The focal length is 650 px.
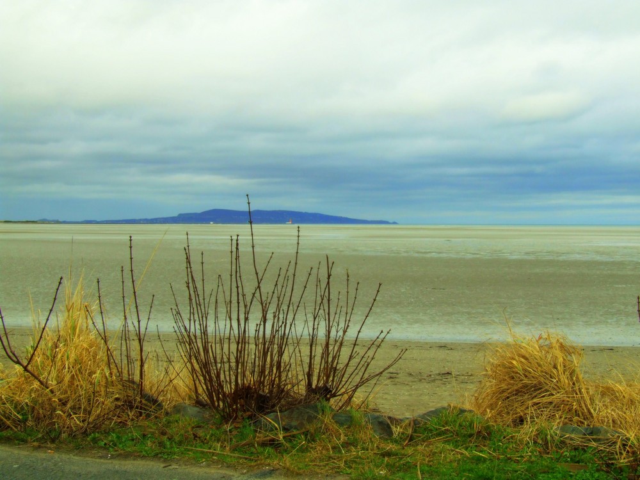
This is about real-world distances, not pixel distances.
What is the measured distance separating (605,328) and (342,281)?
8.71 meters

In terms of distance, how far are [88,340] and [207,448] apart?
1.78m

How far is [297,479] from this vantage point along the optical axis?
4656mm

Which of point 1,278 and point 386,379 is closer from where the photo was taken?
point 386,379

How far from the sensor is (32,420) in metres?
5.61

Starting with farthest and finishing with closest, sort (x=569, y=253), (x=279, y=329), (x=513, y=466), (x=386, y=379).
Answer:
(x=569, y=253)
(x=386, y=379)
(x=279, y=329)
(x=513, y=466)

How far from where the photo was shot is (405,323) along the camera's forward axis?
13.3 meters

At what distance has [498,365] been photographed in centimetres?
616

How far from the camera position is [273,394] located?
5.83 metres

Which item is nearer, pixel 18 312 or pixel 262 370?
pixel 262 370

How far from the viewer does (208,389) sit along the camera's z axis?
18.9ft

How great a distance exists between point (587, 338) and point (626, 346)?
85cm

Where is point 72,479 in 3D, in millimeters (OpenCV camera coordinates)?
(-1758, 1699, 4617)

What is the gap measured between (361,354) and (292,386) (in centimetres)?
439

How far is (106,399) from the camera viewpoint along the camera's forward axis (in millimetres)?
5789

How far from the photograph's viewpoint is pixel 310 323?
13.1 m

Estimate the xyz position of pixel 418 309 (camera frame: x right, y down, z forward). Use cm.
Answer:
(230, 163, 1524)

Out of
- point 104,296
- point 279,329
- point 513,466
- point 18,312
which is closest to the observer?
point 513,466

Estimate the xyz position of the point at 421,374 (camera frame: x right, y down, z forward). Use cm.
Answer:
(136, 179, 868)

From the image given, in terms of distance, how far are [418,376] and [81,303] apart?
435 centimetres

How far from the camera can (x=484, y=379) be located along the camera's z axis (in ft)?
21.3

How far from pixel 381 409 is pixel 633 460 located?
2.67m

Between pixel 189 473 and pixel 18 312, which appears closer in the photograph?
pixel 189 473
